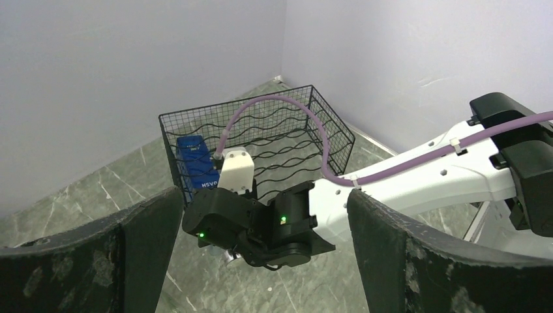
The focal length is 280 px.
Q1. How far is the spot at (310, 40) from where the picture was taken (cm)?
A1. Approximately 83.4 centimetres

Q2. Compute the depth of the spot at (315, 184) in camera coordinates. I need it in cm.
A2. Approximately 32.9 centimetres

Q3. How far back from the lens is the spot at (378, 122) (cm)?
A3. Approximately 81.3 centimetres

